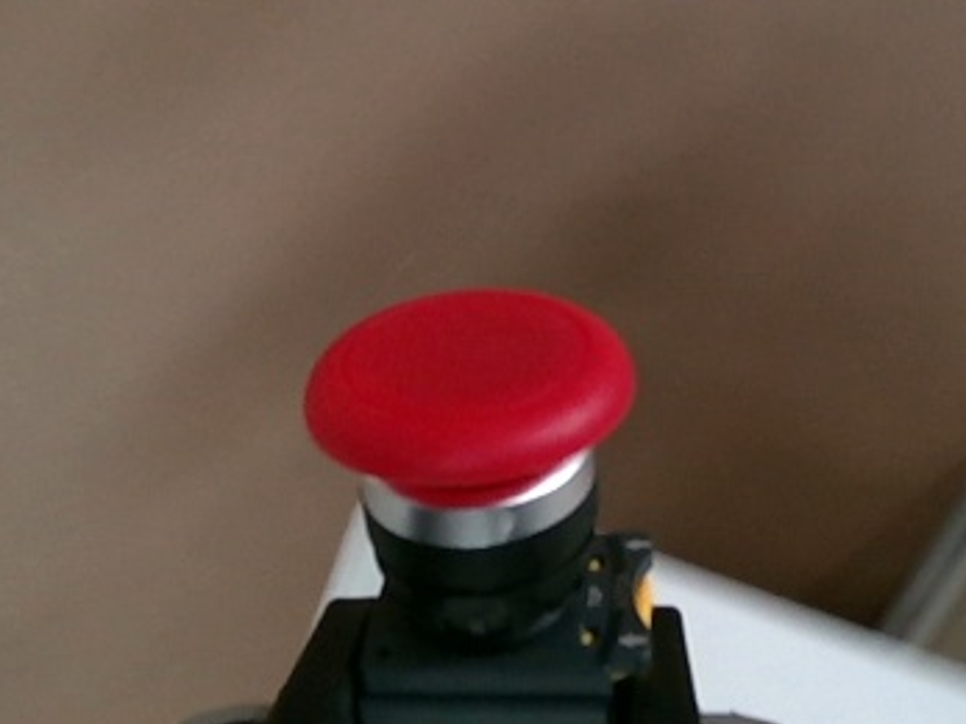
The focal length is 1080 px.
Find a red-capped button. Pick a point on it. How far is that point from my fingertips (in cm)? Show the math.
Where the fingertips would meet: pixel (509, 669), depth ≈ 16.4 cm
Red-capped button: pixel (452, 396), depth ≈ 12.5 cm
Forward = object depth − fingertip depth = 12.5 − 16.4 = -3.9 cm
Right of the fingertips ≈ -0.4 cm
Down from the fingertips ≈ -4.6 cm
Distance = √(forward² + right² + down²) = √((-3.9)² + (-0.4)² + (-4.6)²) = 6.0 cm
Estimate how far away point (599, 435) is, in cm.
12.6
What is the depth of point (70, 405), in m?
0.42
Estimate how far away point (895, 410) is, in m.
0.39
